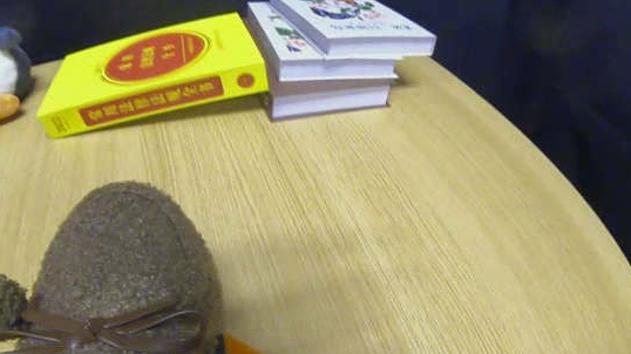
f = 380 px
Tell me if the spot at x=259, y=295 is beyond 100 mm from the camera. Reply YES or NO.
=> YES
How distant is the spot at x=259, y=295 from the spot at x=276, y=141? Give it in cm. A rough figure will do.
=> 19 cm
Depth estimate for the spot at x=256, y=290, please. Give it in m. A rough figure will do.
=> 0.26 m
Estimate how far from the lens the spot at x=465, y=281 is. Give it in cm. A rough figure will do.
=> 27 cm
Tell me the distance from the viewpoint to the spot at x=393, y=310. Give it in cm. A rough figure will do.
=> 25 cm
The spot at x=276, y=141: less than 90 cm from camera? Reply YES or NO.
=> YES
